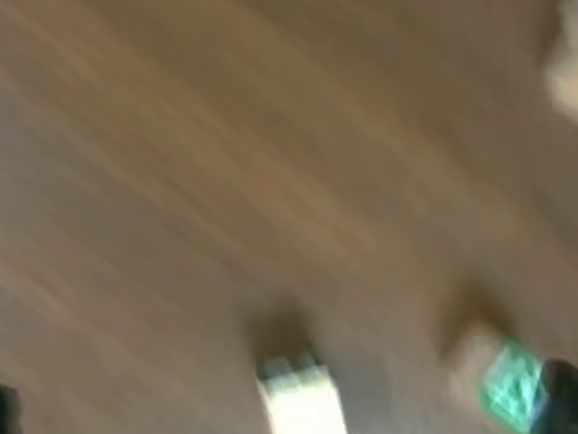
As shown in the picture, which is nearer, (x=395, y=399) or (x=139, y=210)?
(x=139, y=210)

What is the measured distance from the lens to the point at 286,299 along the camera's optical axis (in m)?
0.286

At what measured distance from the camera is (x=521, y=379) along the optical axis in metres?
0.273

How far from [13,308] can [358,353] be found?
0.527 ft

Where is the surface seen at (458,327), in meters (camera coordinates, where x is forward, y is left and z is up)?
(0.300, -0.082, -0.053)

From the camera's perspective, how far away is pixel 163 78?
0.272 meters

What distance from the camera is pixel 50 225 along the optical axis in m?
0.267

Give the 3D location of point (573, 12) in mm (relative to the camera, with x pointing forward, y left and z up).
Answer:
(300, -140, 101)

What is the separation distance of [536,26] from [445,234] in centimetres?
11.3

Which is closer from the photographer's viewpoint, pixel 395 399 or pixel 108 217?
pixel 108 217

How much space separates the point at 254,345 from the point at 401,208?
0.095 m

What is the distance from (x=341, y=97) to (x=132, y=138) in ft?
0.328

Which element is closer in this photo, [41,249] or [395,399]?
[41,249]

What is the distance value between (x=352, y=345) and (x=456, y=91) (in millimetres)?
133

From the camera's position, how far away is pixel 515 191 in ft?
0.992

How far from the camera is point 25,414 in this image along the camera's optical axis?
0.879 ft

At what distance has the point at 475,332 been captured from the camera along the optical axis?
0.988 feet

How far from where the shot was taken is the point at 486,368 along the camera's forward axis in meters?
0.280

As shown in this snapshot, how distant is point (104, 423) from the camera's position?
0.899ft

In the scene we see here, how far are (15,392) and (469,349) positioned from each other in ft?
0.693

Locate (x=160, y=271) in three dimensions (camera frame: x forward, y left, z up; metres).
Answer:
(0.275, 0.059, -0.025)
